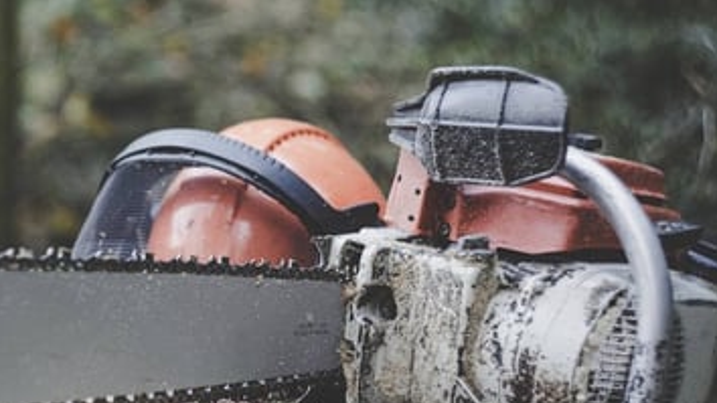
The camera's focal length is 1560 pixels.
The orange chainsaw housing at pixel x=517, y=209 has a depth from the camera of 106 centimetres.
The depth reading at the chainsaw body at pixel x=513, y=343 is 100 centimetres.
